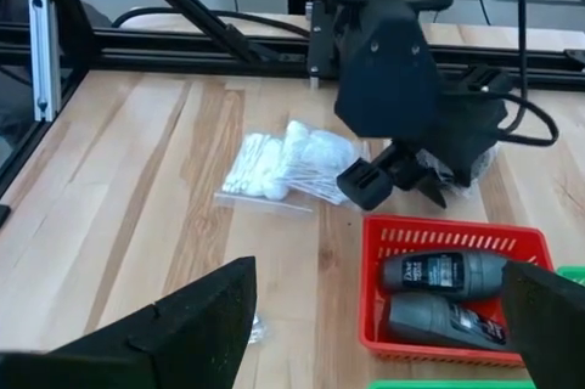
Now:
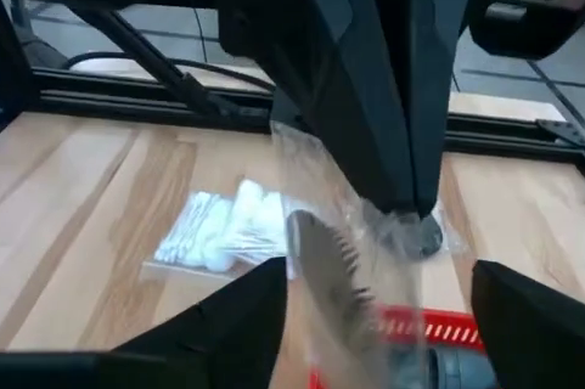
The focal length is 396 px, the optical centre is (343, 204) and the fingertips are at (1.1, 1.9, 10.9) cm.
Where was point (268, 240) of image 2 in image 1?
[315, 171]
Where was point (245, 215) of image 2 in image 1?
[294, 151]
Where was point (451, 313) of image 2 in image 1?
[476, 223]
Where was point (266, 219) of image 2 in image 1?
[313, 153]
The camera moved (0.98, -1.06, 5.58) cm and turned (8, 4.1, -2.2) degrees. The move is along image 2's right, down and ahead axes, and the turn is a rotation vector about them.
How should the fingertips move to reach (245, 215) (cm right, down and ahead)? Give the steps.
Match in image 1: (294, 151)
Lens distortion: small, but the parallax is too slight for a reliable depth
Depth by eye ≈ 35.9 cm
Right of the camera = (x - centre x) * depth / focal length = (245 - 343) * 35.9 / 396 = -8.9 cm
Down from the camera = (y - centre y) * depth / focal length = (215 - 204) * 35.9 / 396 = 1.0 cm
From the fingertips = (right, down, depth) - fingertips = (-8.9, 1.0, 35.9) - (1.1, 1.9, 10.9) = (-10.0, -0.9, 25.0) cm
Between the fingers? no
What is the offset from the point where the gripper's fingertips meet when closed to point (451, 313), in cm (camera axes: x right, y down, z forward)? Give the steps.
Match in image 1: (476, 223)
Lens distortion: small
Corrected for the turn = (476, 223) rotated by (-8, -4.1, 2.2) degrees = (445, 283)
Parallax in y = 283 - 313 = -30 px
Pixels from centre = 283 - 204 = 79 px
Depth = (focal length * move down - pixels from centre * move ahead) / parallax = (396 * (-1.06) - 79 * 5.58) / (-30) = (-419.76 - 440.82) / (-30) = -860.58 / (-30) = 28.7 cm
Right of the camera = (x - centre x) * depth / focal length = (451 - 343) * 28.7 / 396 = 7.8 cm
Down from the camera = (y - centre y) * depth / focal length = (313 - 204) * 28.7 / 396 = 7.9 cm
From the fingertips = (right, down, depth) - fingertips = (7.8, 7.9, 28.7) - (1.1, 1.9, 10.9) = (6.7, 6.0, 17.8) cm
Between the fingers? no
